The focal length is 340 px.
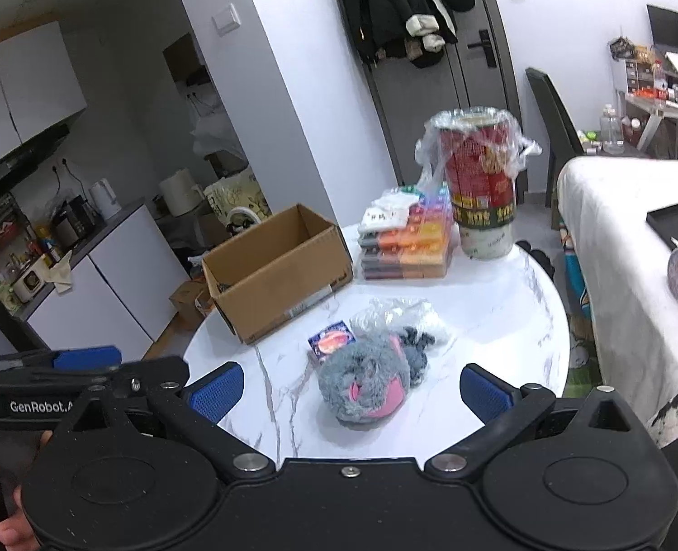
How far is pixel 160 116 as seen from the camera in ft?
6.30

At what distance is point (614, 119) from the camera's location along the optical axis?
1014 mm

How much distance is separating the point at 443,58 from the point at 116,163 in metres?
2.15

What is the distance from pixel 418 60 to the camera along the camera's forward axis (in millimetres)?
1417

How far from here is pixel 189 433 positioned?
0.07 meters

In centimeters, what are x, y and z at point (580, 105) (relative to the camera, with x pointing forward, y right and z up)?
(129.2, 127.8, 92.5)

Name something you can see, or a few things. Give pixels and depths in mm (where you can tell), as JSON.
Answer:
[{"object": "grey plush", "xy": [364, 388], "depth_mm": 292}, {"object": "blue packet", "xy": [331, 343]}]

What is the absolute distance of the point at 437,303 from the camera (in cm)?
43.1

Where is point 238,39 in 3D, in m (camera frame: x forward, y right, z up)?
(0.832, -0.319, 0.737)

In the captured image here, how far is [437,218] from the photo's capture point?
484mm

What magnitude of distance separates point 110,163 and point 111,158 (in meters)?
0.04

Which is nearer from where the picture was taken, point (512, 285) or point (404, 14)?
point (512, 285)

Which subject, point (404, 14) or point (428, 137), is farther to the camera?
point (404, 14)

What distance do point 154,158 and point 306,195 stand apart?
171.0cm

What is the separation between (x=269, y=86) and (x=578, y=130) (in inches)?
57.85

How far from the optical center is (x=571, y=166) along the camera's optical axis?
1.06m

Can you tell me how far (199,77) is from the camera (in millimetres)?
2472

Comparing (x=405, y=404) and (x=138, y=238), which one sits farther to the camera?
(x=138, y=238)
